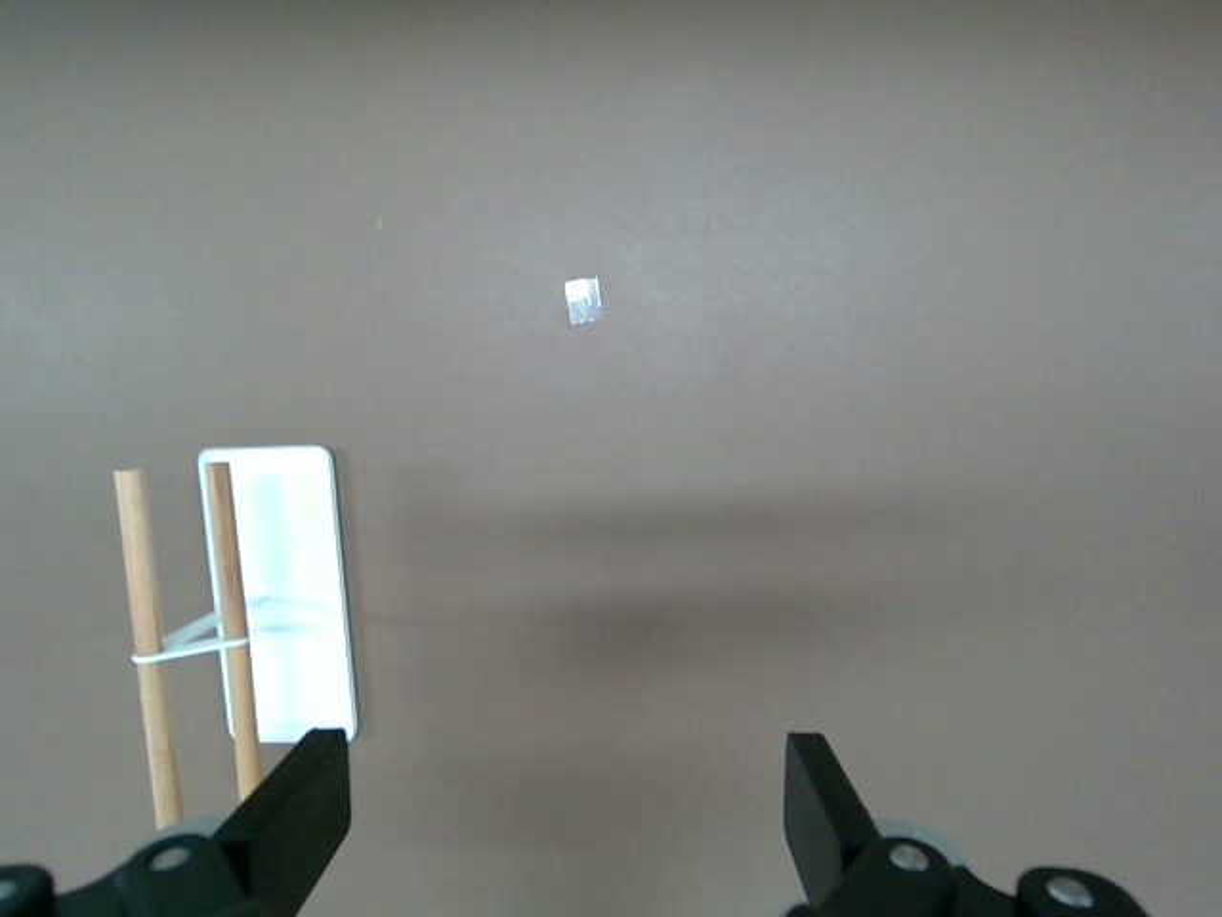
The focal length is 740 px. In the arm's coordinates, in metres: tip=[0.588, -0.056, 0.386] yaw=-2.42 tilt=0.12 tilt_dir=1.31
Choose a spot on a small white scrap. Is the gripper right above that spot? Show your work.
Small white scrap: pixel (583, 297)
Where the gripper would land: (655, 468)
Offset right in the image ~ -0.051 m
Offset up in the image ~ 0.128 m
Image right, in the arm's axes = (cos(yaw), sin(yaw)) = (cos(-2.42), sin(-2.42)) = (-0.751, -0.661)
Image up, in the arm's axes = (-sin(yaw), cos(yaw)) = (0.661, -0.751)
Move = offset right * image right + offset up * image up = -0.051 * (-0.751, -0.661) + 0.128 * (0.661, -0.751) = (0.123, -0.062) m
Target = tip + move = (0.588, -0.056) + (0.123, -0.062) = (0.711, -0.118) m
Distance to move = sqrt(0.123**2 + (-0.062)**2) = 0.138 m
Lined up (within 0.02 m)? 0.138 >= 0.02, so no
